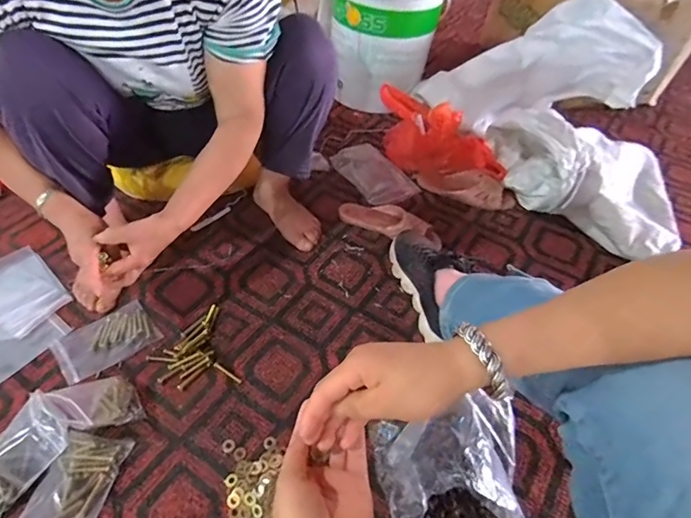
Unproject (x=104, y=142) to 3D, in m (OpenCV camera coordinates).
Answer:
(-0.359, -0.173, 0.611)

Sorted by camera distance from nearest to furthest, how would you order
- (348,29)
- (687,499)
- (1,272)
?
(687,499)
(1,272)
(348,29)

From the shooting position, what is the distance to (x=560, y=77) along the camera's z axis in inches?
41.56

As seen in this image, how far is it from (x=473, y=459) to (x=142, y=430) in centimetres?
44.0

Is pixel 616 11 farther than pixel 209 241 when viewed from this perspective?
Yes

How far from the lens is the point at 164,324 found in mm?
694

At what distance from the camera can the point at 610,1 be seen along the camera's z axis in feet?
3.513

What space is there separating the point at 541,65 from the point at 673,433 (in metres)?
0.949

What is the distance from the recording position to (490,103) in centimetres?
108.6

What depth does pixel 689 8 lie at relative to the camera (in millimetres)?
1103

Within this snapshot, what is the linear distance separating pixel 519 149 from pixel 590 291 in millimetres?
750

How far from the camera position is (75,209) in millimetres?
596

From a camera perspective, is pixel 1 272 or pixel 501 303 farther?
pixel 1 272

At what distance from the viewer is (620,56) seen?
1.049 m

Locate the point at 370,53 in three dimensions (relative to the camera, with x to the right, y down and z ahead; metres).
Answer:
(0.059, -0.510, 1.086)

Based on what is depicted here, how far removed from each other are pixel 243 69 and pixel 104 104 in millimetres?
207

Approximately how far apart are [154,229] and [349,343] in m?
0.356

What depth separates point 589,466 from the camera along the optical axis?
363 millimetres

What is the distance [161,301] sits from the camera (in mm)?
722

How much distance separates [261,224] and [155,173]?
23.5 cm

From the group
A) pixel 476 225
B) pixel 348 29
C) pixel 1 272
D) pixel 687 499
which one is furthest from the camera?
pixel 348 29

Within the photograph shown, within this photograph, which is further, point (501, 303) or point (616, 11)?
point (616, 11)

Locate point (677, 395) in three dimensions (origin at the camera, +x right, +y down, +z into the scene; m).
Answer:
(0.240, 0.100, 0.328)
